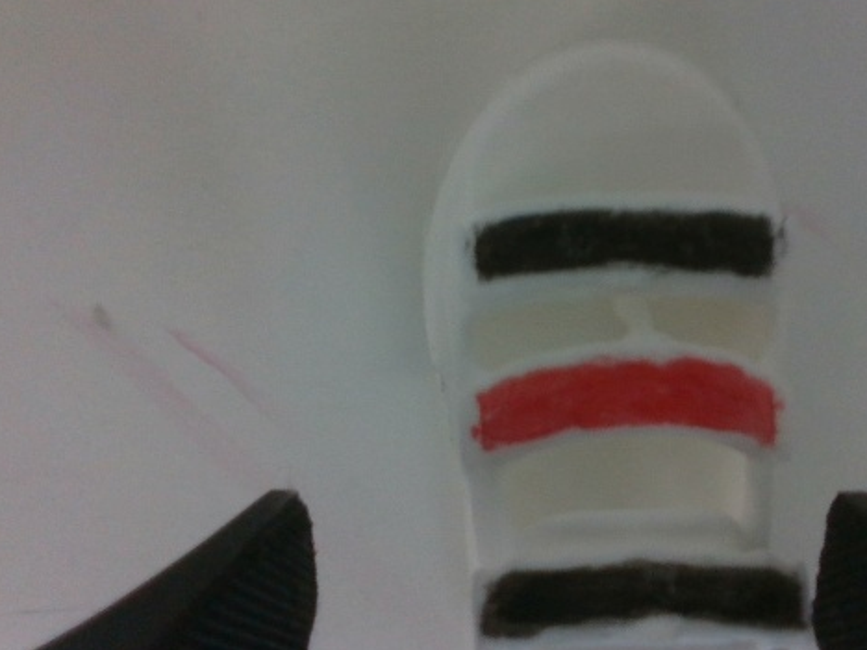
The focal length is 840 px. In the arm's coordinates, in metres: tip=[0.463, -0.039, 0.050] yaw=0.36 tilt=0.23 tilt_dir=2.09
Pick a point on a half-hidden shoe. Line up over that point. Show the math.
Half-hidden shoe: pixel (608, 347)
Where the gripper would land: (570, 534)
Offset right in the picture ~ 0.005 m
Offset up in the picture ~ 0.028 m
Picture right, in the arm's axes = (cos(yaw), sin(yaw)) = (cos(0.36), sin(0.36)) = (0.936, 0.352)
Picture up, in the arm's axes = (-sin(yaw), cos(yaw)) = (-0.352, 0.936)
Move = offset right * picture right + offset up * picture up = 0.005 * (0.936, 0.352) + 0.028 * (-0.352, 0.936) = (-0.005, 0.028) m
New position = tip + move = (0.463, -0.039) + (-0.005, 0.028) = (0.458, -0.011) m
Length of the move = sqrt((-0.005)**2 + 0.028**2) = 0.028 m
Lined up before moving (within 0.02 m)? 0.028 >= 0.02, so no
